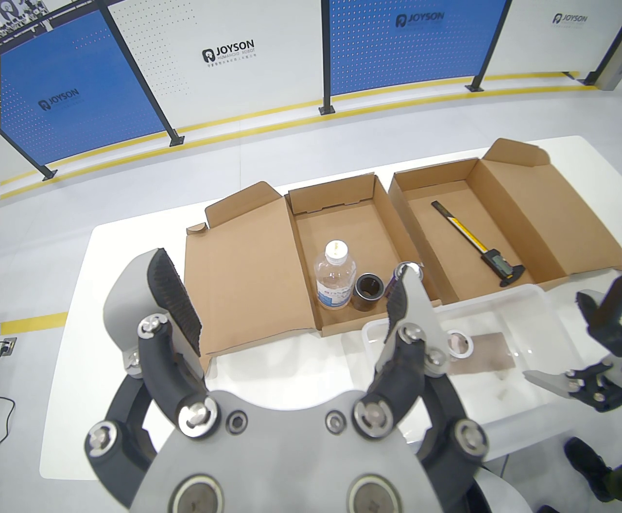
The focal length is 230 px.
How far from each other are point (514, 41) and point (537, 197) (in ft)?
9.162

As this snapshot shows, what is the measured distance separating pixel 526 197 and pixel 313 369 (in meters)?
0.576

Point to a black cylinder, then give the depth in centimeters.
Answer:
(367, 291), 42.2 centimeters

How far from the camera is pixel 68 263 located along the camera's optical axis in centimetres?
162.9

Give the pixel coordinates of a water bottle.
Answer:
[336, 276]

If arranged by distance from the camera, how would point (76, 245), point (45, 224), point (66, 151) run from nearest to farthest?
point (76, 245) → point (45, 224) → point (66, 151)

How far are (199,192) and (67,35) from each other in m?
1.457

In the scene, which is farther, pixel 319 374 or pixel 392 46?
pixel 392 46

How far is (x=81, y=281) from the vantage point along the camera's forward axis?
569mm

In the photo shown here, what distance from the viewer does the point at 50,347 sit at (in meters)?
1.314

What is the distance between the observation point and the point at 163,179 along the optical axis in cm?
197.0

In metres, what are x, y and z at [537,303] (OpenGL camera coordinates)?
(0.391, -0.071, -0.349)

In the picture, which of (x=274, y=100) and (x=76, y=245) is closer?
(x=76, y=245)

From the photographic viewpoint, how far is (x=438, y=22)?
1.690 m

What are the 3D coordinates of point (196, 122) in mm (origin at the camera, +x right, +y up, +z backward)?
(-938, 1306, -2169)

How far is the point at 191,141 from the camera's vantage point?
2.205 metres

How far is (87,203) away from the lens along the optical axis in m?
1.942

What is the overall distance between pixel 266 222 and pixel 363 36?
2163 millimetres

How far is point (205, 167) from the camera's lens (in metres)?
1.984
